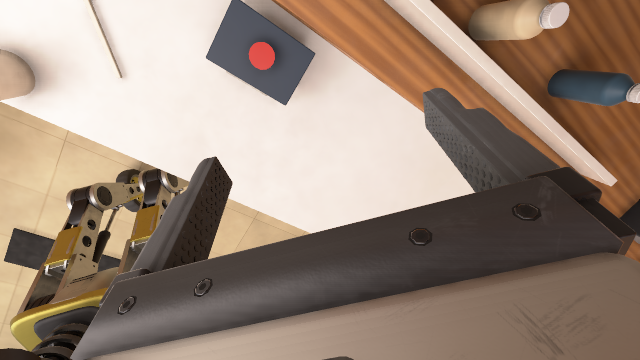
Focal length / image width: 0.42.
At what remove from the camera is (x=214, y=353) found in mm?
52

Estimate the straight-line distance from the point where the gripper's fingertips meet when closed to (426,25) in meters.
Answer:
0.340

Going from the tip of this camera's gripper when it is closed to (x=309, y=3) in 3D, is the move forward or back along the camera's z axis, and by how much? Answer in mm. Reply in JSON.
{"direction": "forward", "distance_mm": 234}

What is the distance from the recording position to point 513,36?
1.208 ft

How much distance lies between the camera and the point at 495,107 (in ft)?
1.650

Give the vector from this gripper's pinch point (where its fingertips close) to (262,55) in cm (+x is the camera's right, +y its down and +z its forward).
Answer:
(-8.0, -15.3, 24.2)

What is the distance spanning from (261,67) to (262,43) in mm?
31

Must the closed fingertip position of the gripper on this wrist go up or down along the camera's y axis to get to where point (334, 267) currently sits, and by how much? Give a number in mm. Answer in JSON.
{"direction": "down", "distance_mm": 39}

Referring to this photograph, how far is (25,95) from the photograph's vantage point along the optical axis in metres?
0.448

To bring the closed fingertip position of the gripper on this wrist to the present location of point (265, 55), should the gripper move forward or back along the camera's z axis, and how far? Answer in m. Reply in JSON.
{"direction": "forward", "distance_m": 0.243}

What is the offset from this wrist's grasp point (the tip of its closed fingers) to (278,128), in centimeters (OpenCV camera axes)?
(-7.9, -7.8, 39.0)

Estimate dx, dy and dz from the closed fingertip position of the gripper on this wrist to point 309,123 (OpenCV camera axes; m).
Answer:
(-0.020, -0.089, 0.397)

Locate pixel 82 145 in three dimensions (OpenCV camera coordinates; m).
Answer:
(-1.119, -0.163, 1.330)

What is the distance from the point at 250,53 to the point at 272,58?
0.030 m

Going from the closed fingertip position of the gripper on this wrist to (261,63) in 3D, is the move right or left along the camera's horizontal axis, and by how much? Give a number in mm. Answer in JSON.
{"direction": "left", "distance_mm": 82}

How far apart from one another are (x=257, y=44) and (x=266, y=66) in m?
0.030

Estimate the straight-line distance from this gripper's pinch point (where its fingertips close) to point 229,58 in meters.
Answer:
0.319

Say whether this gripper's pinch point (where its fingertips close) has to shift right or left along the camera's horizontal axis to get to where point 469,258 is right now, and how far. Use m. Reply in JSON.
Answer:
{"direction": "right", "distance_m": 0.028}

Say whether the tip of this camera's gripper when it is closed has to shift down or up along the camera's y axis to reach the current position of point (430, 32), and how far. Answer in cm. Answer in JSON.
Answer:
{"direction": "up", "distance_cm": 19.0}

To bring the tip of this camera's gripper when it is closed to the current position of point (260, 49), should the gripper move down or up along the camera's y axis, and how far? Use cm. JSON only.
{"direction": "up", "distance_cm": 16.0}
